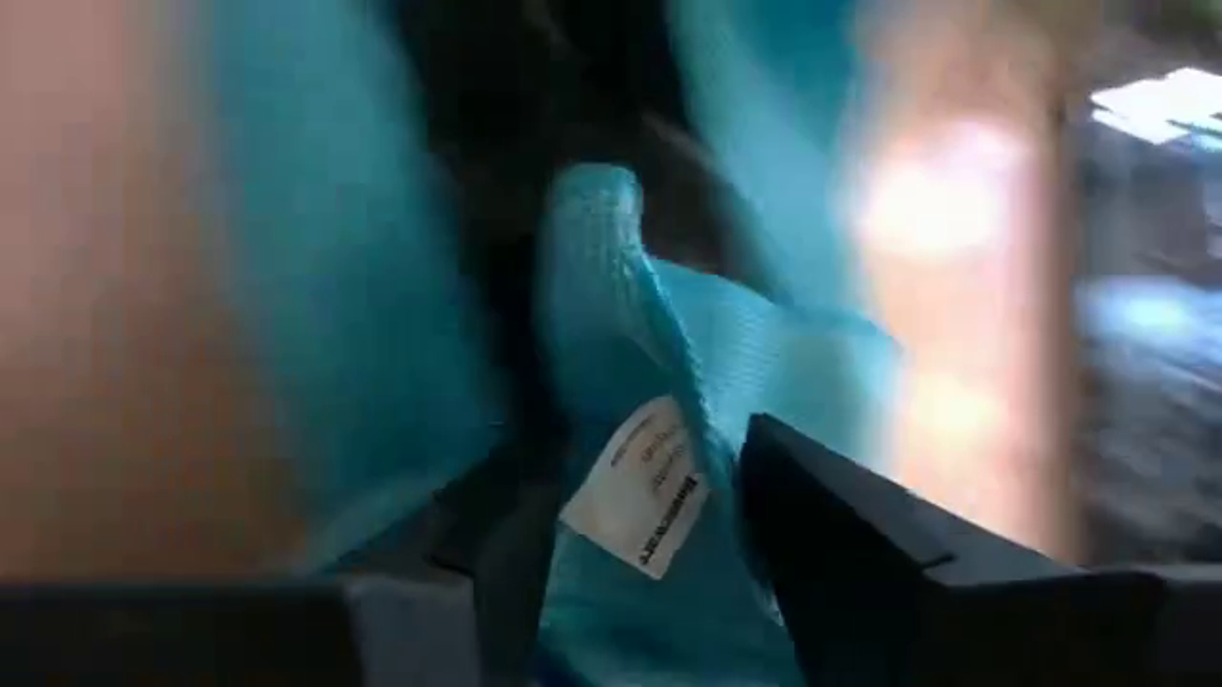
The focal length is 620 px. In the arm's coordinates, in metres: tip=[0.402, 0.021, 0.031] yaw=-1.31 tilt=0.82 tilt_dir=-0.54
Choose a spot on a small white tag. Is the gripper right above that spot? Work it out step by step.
Small white tag: at (634, 506)
Going straight down, the gripper lands at: (670, 446)
Error right in the picture: about -0.012 m
Error up in the picture: about -0.010 m
Picture right, in the arm's axes = (cos(yaw), sin(yaw)) = (cos(-1.31), sin(-1.31)) = (0.258, -0.966)
Picture up, in the arm's axes = (-sin(yaw), cos(yaw)) = (0.966, 0.258)
Move = error right * picture right + error up * picture up = -0.012 * (0.258, -0.966) + (-0.010) * (0.966, 0.258) = (-0.013, 0.009) m
Goal = tip + move = (0.402, 0.021) + (-0.013, 0.009) = (0.389, 0.030) m
Distance to move = sqrt((-0.013)^2 + 0.009^2) = 0.016 m
Lined up (within 0.02 m)? 0.016 < 0.02, so yes
